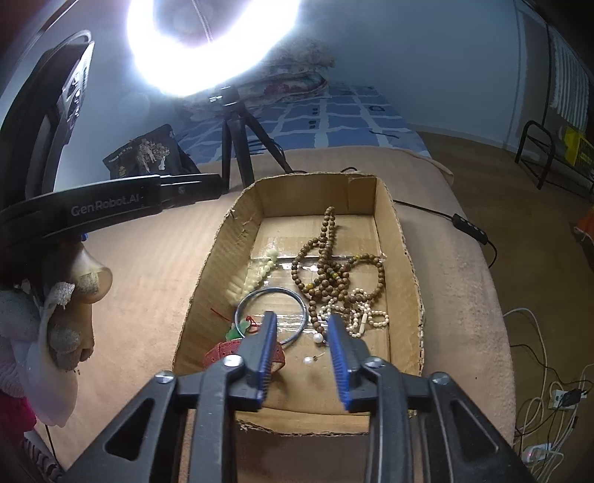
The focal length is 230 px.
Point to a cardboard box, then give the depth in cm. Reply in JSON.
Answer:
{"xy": [399, 240], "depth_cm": 19.3}

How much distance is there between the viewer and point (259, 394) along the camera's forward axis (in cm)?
6.5

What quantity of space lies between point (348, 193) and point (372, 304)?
143 millimetres

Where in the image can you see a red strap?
(222, 350)

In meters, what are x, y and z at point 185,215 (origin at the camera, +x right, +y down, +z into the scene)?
(-0.204, -0.077, 0.372)

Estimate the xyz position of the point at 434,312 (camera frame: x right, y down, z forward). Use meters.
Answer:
(0.140, 0.056, 0.202)

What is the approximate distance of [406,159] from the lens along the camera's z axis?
39.6cm

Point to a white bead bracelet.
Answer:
[357,312]

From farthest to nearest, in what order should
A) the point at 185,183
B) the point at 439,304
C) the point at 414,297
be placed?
the point at 439,304 → the point at 414,297 → the point at 185,183

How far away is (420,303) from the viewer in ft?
0.48

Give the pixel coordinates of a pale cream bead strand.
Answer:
(255, 271)

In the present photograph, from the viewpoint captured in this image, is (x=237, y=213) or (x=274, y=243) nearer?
(x=237, y=213)

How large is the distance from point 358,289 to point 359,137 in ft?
1.46

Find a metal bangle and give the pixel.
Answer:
(273,298)

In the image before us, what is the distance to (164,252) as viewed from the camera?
1.046 feet

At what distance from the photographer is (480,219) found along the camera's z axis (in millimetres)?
721

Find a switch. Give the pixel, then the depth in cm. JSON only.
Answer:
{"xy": [469, 226], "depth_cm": 26.2}

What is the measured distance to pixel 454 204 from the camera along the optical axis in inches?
11.98

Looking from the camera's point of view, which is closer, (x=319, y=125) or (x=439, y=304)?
(x=439, y=304)

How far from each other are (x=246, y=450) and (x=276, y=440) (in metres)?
0.03

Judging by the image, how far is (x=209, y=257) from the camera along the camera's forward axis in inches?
8.20

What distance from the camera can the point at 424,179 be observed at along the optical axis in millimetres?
350

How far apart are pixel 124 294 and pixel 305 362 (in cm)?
29.3
